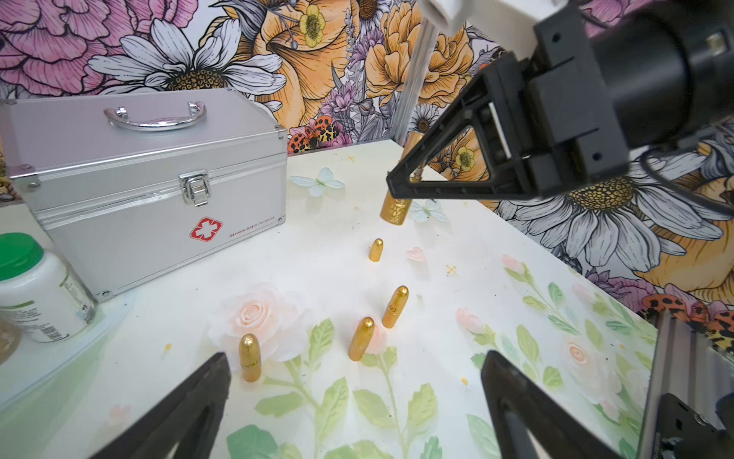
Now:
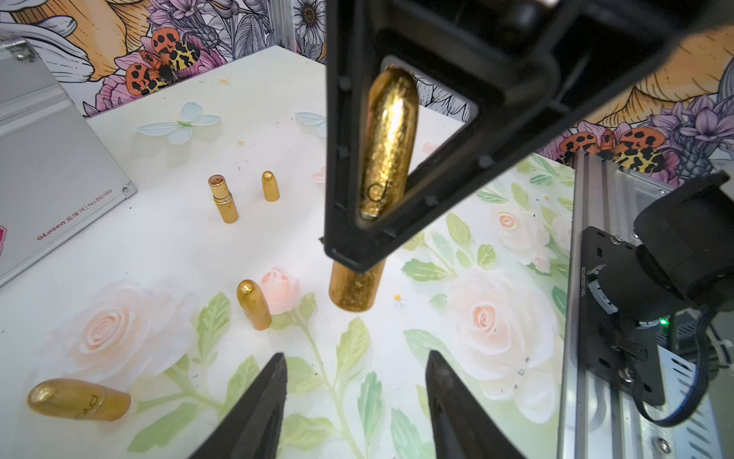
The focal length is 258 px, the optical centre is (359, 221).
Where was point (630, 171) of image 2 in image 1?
[726, 354]
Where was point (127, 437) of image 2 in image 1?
[255, 398]
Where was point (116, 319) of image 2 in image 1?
[260, 309]
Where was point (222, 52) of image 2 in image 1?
[352, 136]
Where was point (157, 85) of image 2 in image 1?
[304, 148]
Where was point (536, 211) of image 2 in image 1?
[610, 356]
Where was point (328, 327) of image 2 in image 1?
[404, 381]
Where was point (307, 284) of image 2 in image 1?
[392, 338]
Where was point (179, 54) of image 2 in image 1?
[326, 132]
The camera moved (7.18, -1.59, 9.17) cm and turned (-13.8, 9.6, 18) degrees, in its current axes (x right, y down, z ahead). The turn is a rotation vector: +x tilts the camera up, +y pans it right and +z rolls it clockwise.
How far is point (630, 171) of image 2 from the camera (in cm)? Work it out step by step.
Same point in image 1: (726, 354)
Lens distortion: small, but non-square pixels can throw off triangulation
Depth by eye ≈ 47.9 cm
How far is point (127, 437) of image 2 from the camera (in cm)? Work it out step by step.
Same point in image 1: (255, 398)
Lens distortion: small, but non-square pixels can throw off triangulation
Depth by eye ≈ 19.7 cm
